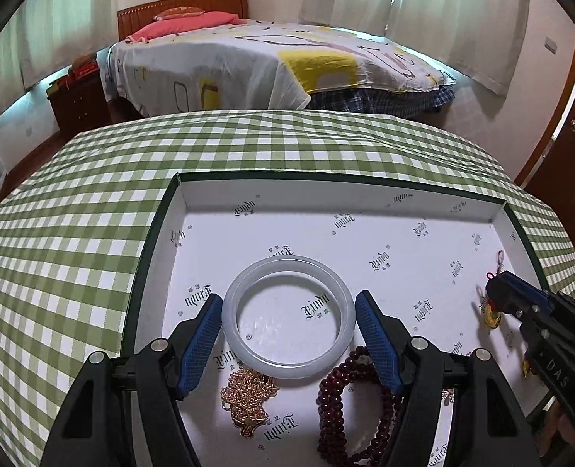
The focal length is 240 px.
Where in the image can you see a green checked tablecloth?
(74,249)

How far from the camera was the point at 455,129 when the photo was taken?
120.8cm

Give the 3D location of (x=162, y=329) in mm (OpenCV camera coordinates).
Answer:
(-74, 56, 118)

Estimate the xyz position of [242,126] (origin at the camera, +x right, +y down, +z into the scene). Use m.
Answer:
(-0.056, -0.134, 0.271)

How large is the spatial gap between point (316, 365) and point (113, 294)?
0.458ft

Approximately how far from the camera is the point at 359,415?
0.320 feet

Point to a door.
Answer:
[573, 164]

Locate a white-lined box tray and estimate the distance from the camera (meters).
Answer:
[325, 179], 0.164 meters

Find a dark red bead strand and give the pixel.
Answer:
(337,403)

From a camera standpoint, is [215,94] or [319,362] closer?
[319,362]

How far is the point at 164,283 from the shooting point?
5.12 inches

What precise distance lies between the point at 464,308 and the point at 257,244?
0.548 ft

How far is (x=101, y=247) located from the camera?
0.148 m

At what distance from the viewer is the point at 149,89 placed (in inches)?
28.43

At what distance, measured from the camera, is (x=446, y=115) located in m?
1.196

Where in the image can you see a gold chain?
(248,396)

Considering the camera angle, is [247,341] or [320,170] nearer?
[247,341]

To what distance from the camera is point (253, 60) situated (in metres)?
0.345

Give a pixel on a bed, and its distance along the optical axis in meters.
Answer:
(267, 63), 0.329 meters

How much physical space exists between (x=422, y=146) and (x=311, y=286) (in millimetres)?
327

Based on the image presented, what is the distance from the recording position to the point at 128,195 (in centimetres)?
18.3

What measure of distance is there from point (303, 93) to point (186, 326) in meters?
0.379

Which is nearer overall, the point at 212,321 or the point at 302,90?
the point at 212,321
